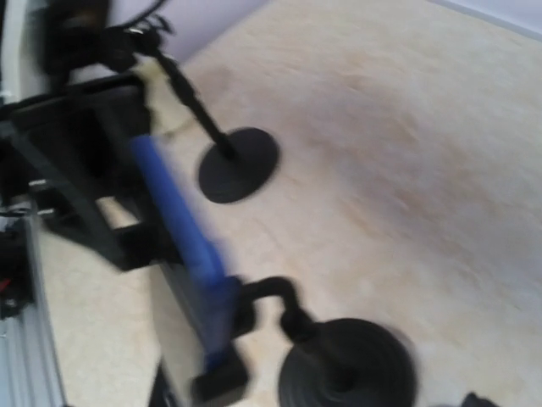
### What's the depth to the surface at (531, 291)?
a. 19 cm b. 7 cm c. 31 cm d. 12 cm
c. 31 cm

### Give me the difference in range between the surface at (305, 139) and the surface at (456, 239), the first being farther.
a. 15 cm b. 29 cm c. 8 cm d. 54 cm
a. 15 cm

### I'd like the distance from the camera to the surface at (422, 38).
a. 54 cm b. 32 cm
a. 54 cm

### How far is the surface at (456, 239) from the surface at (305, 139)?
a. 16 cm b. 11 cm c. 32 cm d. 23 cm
d. 23 cm

